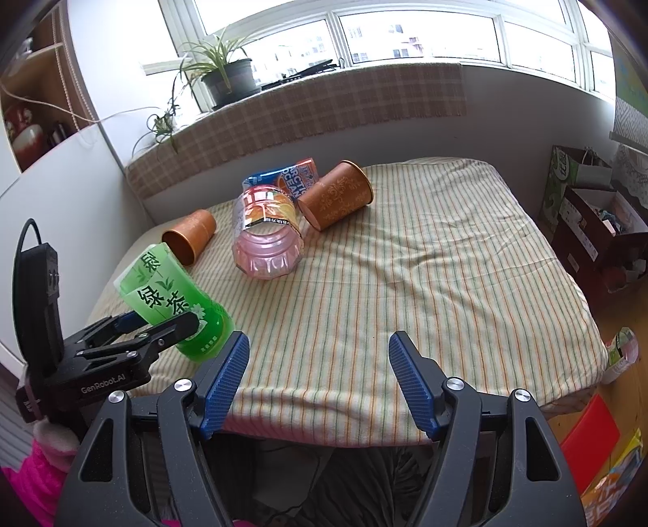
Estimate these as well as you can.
**Question:** What's the depth to the pink cut-bottle cup? Report lengths in cm. Tell me briefly.
**Answer:** Roughly 25.3cm.

**Question:** What width must the gripper clear to close on the pink cut-bottle cup? Report lengths in cm. Answer in a sentence.
**Answer:** I'd estimate 6.9cm.

